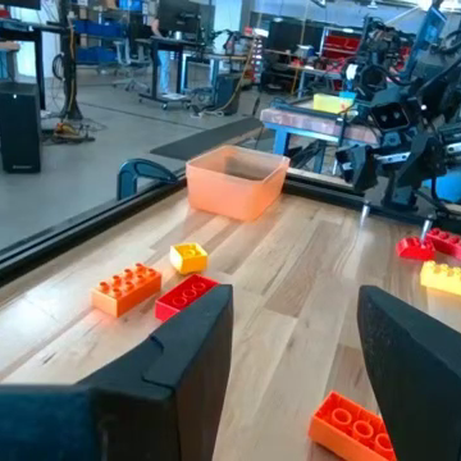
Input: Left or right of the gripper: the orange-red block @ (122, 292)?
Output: left
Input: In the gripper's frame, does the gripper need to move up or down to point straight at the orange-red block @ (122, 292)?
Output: down
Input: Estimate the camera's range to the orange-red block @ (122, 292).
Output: 0.383 m
